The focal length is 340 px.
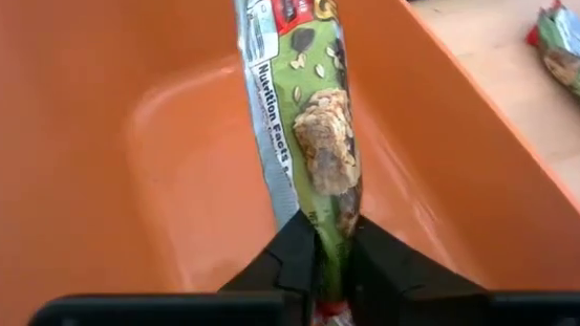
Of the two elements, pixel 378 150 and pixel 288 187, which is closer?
pixel 288 187

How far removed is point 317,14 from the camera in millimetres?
105

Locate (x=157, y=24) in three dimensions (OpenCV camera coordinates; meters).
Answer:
(-0.076, -0.080, 0.193)

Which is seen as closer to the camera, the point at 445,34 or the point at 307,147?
the point at 307,147

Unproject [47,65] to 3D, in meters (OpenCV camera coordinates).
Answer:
(-0.116, -0.047, 0.161)

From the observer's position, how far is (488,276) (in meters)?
0.19

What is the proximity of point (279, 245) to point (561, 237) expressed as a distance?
0.13 metres

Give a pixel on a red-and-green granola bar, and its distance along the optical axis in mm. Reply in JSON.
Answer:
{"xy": [304, 102], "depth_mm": 99}

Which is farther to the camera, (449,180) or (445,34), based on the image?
(445,34)

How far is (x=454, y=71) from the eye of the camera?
163 millimetres

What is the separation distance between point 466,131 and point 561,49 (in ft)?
0.48

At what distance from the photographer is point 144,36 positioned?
19.2 centimetres

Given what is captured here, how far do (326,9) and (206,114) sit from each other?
0.15 m

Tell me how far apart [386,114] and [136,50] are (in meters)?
0.16

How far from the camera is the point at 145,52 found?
20.2cm

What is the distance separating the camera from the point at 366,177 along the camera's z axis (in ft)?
0.72

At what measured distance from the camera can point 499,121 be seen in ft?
0.49

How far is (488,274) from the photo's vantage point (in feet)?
0.61
